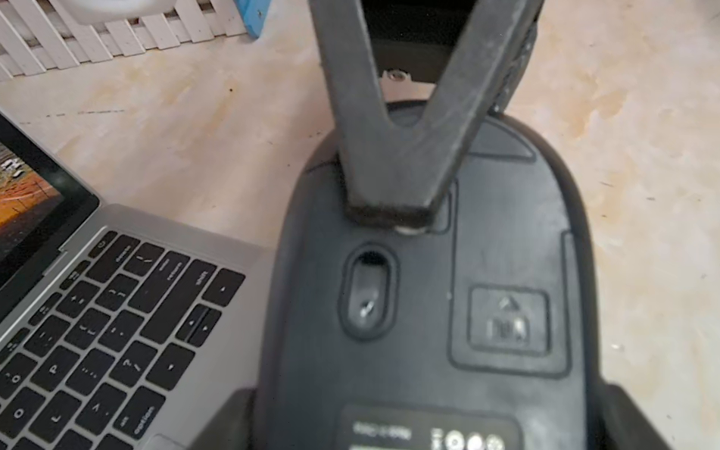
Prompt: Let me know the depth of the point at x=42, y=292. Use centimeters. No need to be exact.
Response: 29 centimeters

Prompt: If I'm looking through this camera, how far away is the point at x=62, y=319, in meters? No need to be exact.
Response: 0.28 meters

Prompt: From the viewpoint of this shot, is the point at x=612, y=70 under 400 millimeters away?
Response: Yes

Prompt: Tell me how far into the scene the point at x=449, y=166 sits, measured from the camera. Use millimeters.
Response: 87 millimeters

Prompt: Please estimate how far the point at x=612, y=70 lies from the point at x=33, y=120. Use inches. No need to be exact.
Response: 17 inches

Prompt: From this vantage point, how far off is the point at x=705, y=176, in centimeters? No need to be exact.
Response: 23 centimeters

